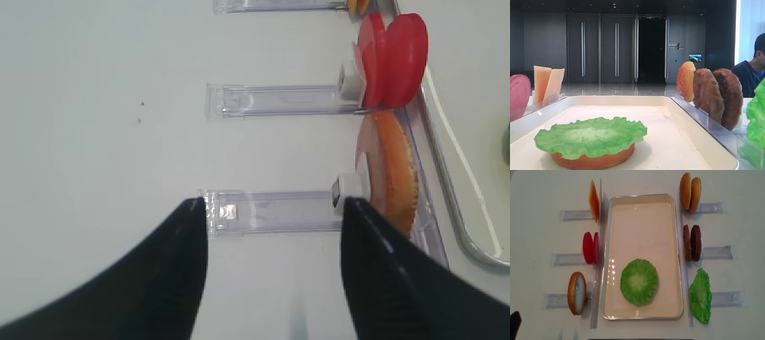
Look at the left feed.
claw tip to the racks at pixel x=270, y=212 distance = 8.6 in
